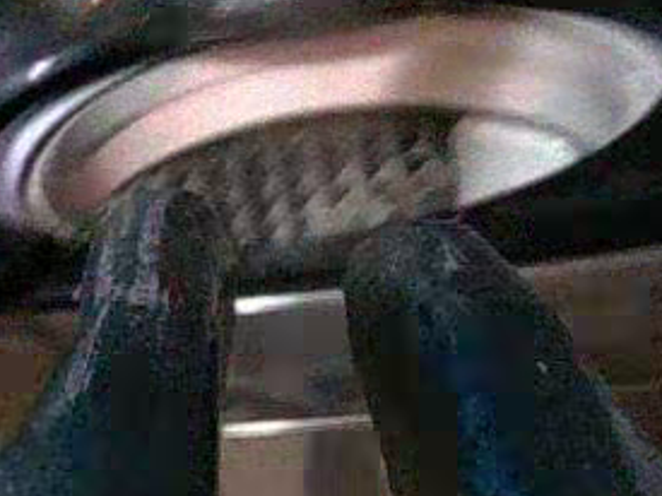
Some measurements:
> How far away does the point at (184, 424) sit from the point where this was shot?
About 6.6 cm.
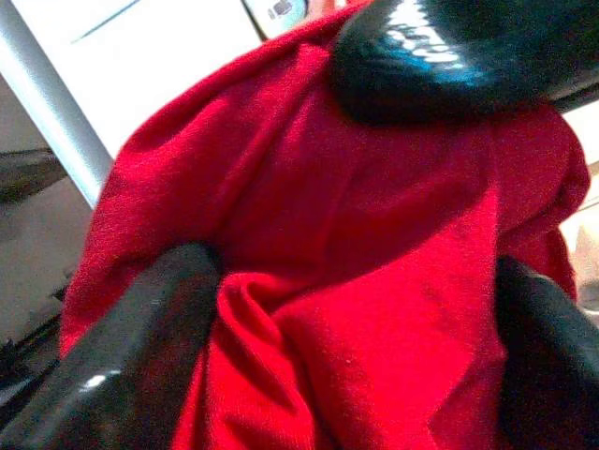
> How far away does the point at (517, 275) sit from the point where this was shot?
About 8.1 cm.
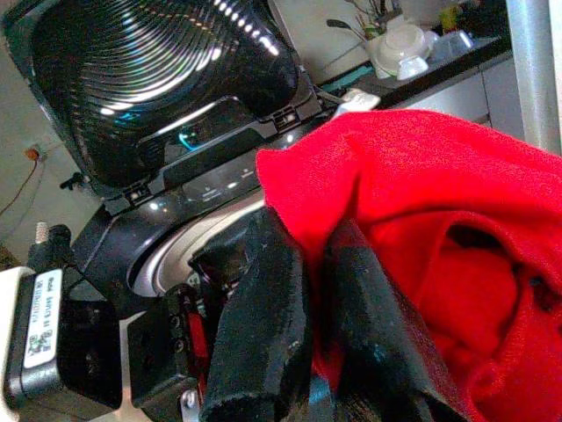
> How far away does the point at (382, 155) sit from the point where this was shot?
About 9.6 cm.
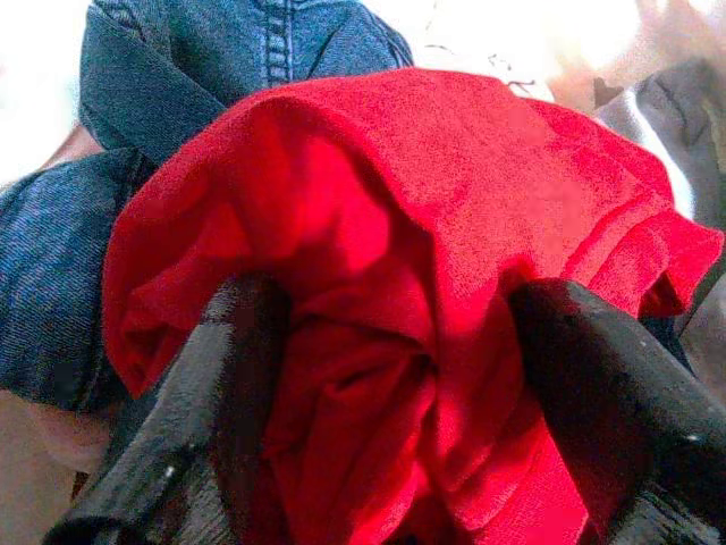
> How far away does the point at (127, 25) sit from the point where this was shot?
About 15.9 cm.
